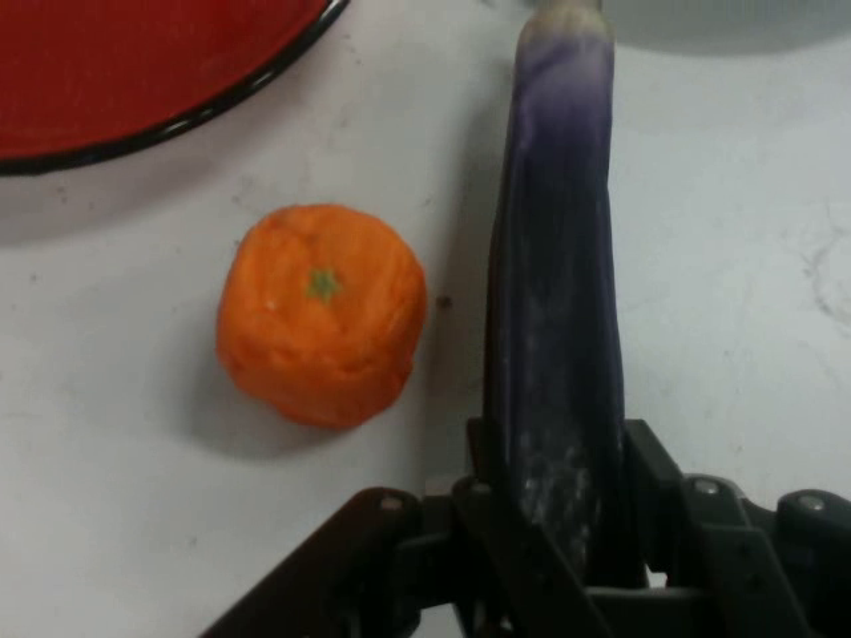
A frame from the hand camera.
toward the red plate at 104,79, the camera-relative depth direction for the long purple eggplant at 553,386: farther
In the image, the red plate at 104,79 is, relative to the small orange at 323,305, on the left.
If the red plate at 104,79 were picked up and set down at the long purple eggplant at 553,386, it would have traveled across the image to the right.
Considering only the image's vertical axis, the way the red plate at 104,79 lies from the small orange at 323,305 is up.
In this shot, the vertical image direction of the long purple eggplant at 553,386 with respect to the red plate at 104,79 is down.
